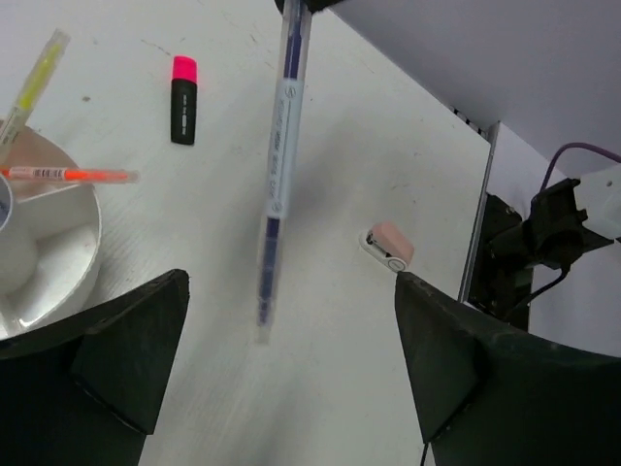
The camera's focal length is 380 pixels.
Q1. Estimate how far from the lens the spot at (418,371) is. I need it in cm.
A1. roughly 12 centimetres

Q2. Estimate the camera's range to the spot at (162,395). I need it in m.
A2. roughly 0.13 metres

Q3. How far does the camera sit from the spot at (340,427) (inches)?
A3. roughly 14 inches

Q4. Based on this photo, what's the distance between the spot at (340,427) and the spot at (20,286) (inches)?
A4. roughly 12 inches

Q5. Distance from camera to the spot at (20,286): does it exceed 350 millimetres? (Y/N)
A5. N

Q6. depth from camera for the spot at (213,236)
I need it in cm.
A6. roughly 38 centimetres

